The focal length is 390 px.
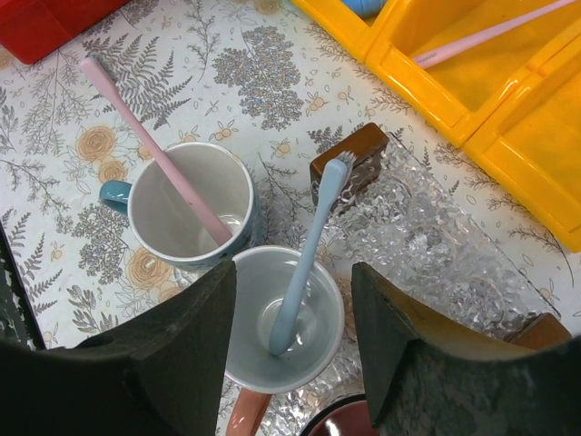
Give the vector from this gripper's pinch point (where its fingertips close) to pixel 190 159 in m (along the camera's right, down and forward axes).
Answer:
(-0.070, -0.060, 0.122)

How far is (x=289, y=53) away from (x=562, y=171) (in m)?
0.29

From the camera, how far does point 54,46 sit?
0.44 metres

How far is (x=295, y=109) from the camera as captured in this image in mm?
392

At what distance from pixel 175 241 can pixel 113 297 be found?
0.364 ft

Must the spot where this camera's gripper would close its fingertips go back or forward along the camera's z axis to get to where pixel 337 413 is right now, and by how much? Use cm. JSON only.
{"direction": "forward", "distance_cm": 4.2}

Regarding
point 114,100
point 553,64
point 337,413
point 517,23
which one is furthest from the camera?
point 517,23

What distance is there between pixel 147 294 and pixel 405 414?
1.008ft

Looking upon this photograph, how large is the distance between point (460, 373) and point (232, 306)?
10.2cm

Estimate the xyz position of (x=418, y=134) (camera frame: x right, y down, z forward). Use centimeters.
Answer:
(12.1, -7.9, 37.1)

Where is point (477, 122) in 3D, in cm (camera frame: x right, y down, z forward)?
(15.2, -7.8, 31.5)

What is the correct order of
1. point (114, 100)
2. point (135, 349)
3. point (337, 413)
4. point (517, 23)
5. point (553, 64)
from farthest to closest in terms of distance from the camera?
point (517, 23), point (553, 64), point (114, 100), point (337, 413), point (135, 349)

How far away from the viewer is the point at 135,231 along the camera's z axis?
0.24m

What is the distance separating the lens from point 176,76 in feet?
1.38

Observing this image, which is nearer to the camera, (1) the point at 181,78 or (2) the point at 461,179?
(2) the point at 461,179

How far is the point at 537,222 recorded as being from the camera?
333 mm

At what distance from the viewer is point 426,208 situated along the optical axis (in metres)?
0.34

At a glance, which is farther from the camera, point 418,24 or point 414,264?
point 418,24

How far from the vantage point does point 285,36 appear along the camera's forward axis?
42.4cm

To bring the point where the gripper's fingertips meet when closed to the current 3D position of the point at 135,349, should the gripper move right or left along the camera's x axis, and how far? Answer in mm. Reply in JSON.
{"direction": "left", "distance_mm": 28}

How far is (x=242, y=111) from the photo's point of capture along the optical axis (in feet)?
1.30

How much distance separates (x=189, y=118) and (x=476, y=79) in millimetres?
288

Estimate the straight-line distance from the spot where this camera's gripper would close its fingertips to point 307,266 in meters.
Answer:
0.08

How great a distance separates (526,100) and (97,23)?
0.46 m

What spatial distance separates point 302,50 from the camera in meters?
0.42

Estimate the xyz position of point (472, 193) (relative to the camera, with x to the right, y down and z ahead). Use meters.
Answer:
(0.162, -0.021, 0.346)

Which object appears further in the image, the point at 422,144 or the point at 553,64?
the point at 422,144
